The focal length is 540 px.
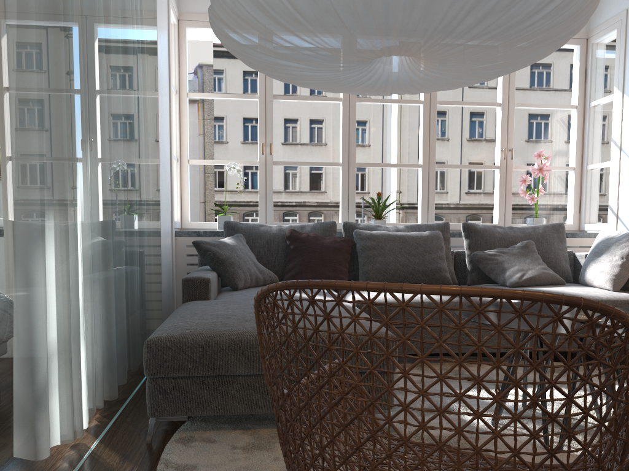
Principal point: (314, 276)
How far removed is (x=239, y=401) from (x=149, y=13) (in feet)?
7.76

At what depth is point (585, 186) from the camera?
472cm

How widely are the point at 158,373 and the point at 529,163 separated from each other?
53.2 m

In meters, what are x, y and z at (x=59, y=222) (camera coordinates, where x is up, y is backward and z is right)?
(0.17, -1.67, -0.78)

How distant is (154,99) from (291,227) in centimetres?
126

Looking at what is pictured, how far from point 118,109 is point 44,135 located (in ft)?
3.05

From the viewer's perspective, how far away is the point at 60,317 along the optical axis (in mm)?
1675

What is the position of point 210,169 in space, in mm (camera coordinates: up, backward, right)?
(11766, -59797, -11394)

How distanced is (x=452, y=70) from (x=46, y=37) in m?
1.46

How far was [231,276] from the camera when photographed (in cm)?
336

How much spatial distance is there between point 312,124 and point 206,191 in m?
13.8

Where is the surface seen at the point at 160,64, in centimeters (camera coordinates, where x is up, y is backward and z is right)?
(137, -351, -99)

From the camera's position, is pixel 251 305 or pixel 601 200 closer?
pixel 251 305

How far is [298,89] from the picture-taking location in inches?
2292

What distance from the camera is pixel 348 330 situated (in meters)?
2.13

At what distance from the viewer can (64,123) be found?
1721 millimetres

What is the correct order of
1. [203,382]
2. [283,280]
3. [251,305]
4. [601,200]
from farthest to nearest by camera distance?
[601,200]
[283,280]
[251,305]
[203,382]

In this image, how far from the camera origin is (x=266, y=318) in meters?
1.03

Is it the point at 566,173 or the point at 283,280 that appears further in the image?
the point at 566,173

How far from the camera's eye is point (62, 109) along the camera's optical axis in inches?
66.9

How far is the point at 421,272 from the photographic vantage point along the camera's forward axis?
12.3 feet

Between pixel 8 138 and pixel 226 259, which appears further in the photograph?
pixel 226 259

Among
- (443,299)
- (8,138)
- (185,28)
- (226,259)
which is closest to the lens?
(8,138)
